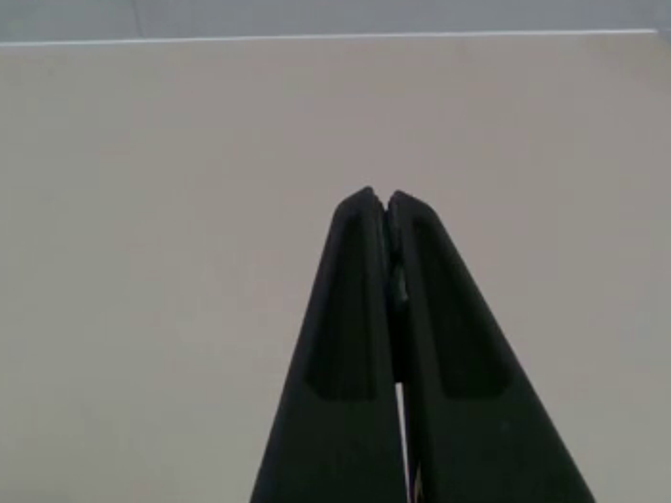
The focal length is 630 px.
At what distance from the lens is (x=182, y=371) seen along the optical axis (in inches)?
13.64

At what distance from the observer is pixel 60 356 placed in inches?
13.98

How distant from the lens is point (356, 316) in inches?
3.44

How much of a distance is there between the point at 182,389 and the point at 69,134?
11.20 inches

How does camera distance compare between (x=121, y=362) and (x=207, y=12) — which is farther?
(x=207, y=12)

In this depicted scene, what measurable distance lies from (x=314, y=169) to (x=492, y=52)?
24.8cm

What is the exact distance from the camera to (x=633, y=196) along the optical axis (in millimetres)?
441

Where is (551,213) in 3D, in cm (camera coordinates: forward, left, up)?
(43.0, -14.8, 2.7)

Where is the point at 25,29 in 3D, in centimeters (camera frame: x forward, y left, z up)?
(67.1, 33.7, 24.2)

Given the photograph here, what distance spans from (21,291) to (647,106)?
1.643ft

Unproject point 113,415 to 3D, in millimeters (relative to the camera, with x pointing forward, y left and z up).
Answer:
(327, 115, -85)

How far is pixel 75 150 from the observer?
0.50 m

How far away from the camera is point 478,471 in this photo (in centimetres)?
6.6

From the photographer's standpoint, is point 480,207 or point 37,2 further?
point 37,2

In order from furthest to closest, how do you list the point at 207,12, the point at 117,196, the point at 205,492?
the point at 207,12 > the point at 117,196 > the point at 205,492

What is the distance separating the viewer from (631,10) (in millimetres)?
635

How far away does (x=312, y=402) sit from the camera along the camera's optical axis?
0.245ft

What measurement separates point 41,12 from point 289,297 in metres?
0.49

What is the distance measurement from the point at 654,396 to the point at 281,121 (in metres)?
0.34

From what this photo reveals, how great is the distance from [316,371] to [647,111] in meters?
0.53

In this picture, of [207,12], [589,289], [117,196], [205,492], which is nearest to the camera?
[205,492]

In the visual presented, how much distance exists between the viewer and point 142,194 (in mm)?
458

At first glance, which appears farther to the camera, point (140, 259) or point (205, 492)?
point (140, 259)
